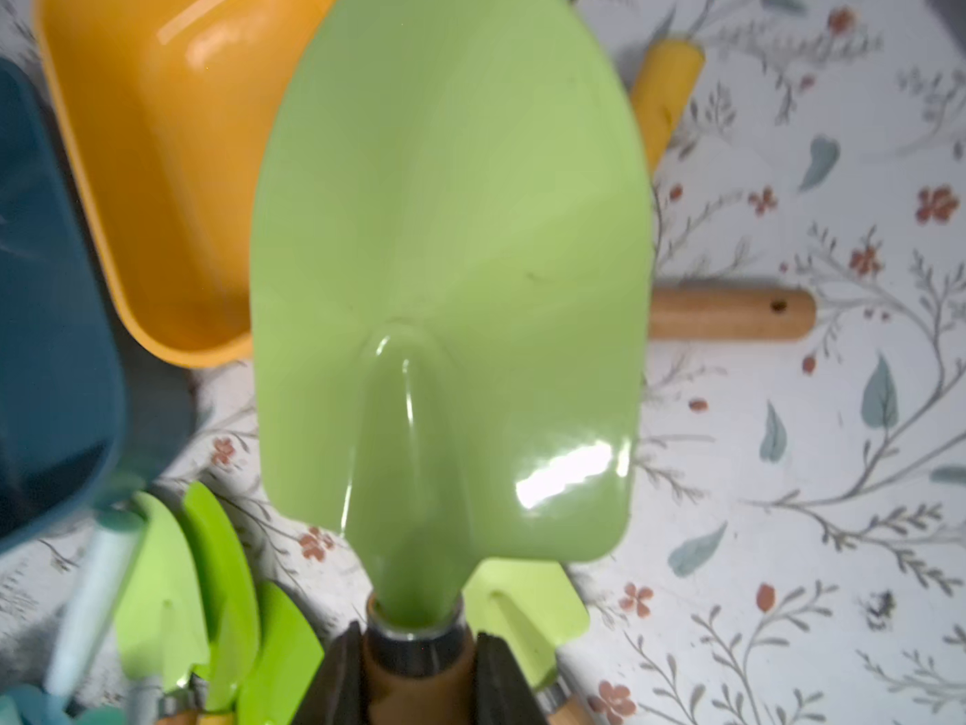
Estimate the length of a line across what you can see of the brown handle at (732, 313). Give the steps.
Real span ≈ 2.2 cm
Edges: (732, 288), (732, 340)
Apparent span = 340 − 288 = 52 px
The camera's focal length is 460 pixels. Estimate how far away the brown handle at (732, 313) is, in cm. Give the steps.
Distance from the camera = focal length × real span ÷ apparent span = 460 × 2.2 ÷ 52 = 19.5 cm
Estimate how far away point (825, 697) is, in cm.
20.1
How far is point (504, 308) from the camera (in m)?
0.071
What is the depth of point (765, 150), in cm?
22.6
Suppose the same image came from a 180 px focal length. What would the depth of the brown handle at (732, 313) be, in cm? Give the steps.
Distance from the camera = focal length × real span ÷ apparent span = 180 × 2.2 ÷ 52 = 7.6 cm
